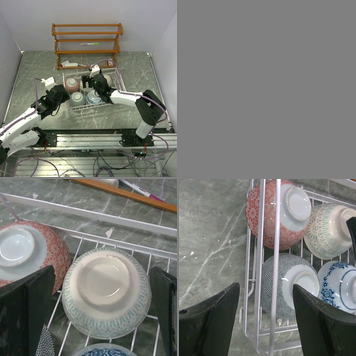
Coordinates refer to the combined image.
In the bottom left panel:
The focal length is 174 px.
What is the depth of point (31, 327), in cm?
10.6
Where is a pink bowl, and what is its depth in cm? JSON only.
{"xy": [23, 254], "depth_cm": 19.0}
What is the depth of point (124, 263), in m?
0.18
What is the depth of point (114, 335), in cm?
19.3
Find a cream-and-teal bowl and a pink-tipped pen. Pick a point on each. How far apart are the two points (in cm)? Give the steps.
Cream-and-teal bowl: at (105, 292), depth ≈ 17.1 cm
Pink-tipped pen: at (140, 188), depth ≈ 34.2 cm
Difference in the image plane ≈ 17.4 cm
Depth difference = 34.2 - 17.1 = 17.1 cm
Distance = sqrt(difference in the image plane^2 + depth difference^2) = sqrt(17.4^2 + 17.1^2) = 24.4 cm
